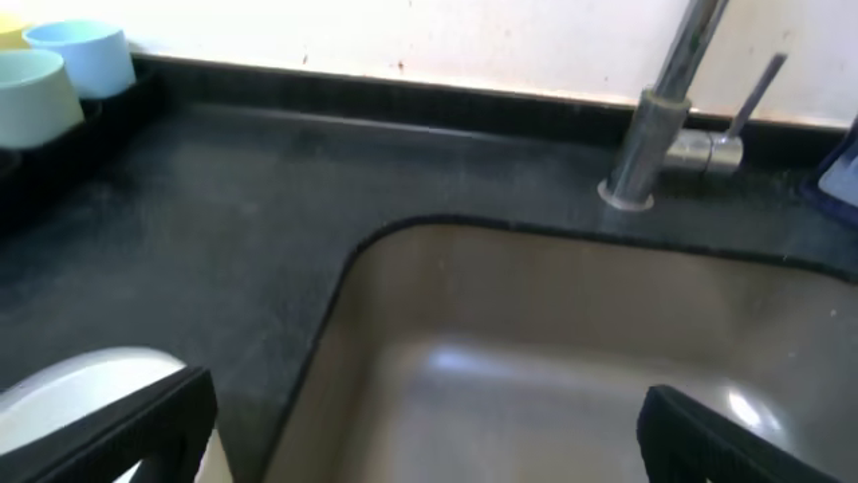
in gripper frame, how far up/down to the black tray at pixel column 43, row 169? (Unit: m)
down 0.034
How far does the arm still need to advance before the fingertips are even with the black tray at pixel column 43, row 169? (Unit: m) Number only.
0.257
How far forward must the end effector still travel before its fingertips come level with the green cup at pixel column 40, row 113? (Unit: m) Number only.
0.274
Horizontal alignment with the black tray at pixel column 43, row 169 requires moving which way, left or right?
left
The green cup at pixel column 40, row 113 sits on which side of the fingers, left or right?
left
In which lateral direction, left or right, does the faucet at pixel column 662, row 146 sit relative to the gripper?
right
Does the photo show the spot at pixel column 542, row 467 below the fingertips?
yes
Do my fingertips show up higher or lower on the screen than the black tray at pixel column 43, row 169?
lower
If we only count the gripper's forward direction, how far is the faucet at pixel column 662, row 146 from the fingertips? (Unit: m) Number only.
0.279
